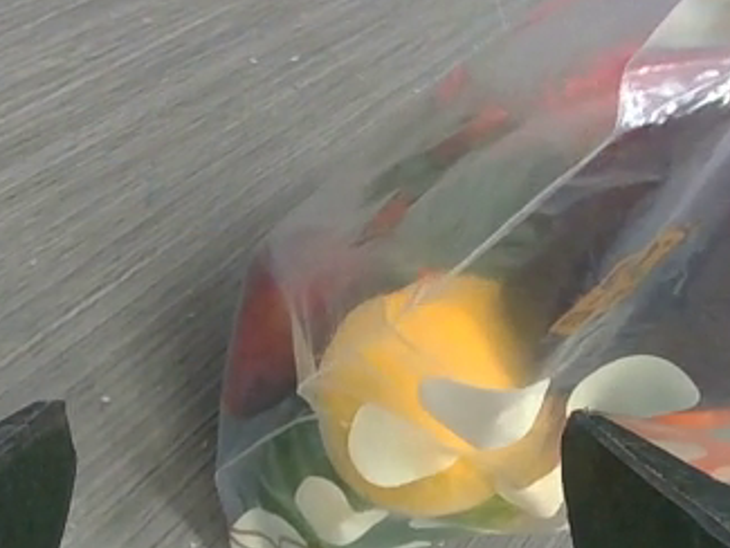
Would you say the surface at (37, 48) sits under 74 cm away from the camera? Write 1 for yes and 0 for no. 1
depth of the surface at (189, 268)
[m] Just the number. 0.309
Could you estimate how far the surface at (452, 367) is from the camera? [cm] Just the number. 19.4
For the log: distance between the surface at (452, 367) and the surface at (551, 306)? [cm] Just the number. 2.5
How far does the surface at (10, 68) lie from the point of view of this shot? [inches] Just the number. 11.9
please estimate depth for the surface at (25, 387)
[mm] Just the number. 260
